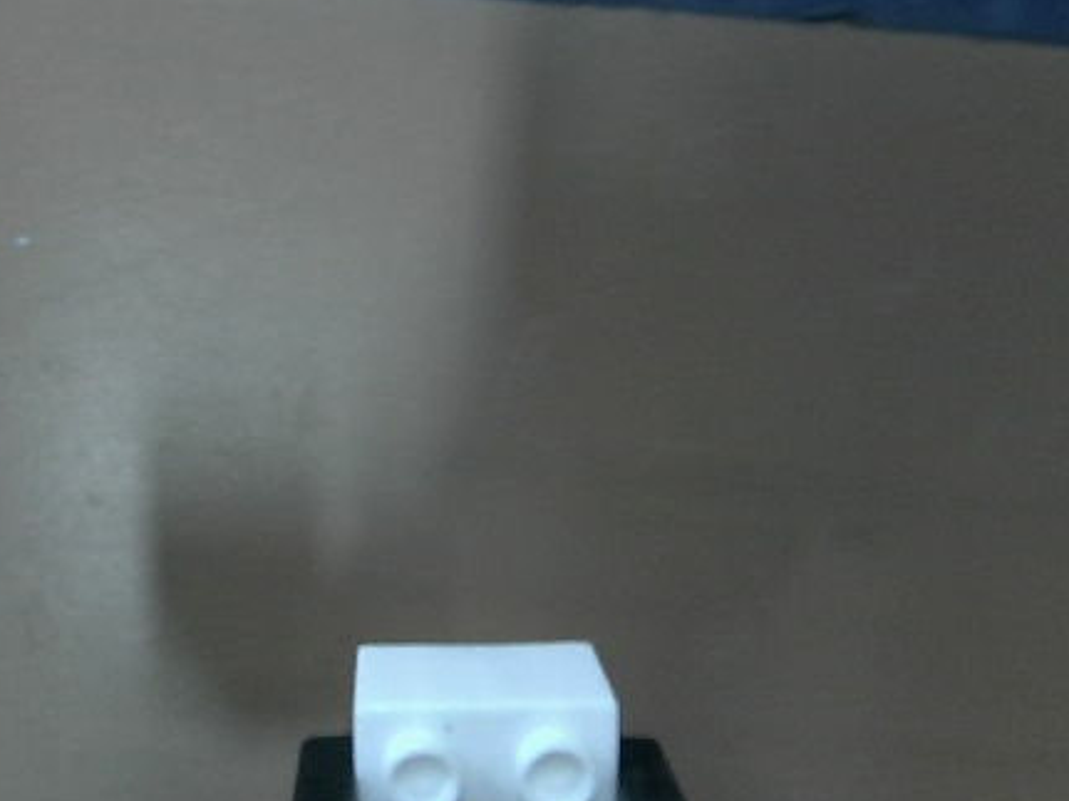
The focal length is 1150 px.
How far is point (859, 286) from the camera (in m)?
0.165
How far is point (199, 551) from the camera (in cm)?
16.9
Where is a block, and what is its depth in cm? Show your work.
Pixel: (482, 742)
Edge pixels: (358, 794), (616, 794)
Size in the image = 616 - 358 = 258 px
Real size: about 3.0 cm
Depth = focal length * real size / size in the image = 1150 * 3.0 / 258 = 13.4 cm
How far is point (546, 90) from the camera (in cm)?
16.1
